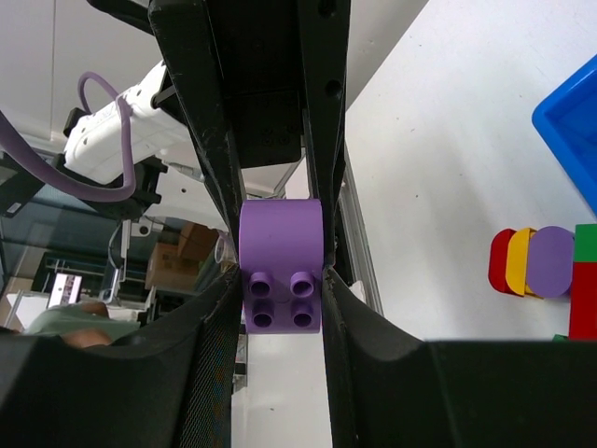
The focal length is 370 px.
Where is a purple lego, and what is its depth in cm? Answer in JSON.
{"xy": [281, 238], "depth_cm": 13.6}
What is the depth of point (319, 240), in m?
0.137
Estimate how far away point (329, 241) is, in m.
0.172
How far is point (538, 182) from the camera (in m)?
0.370
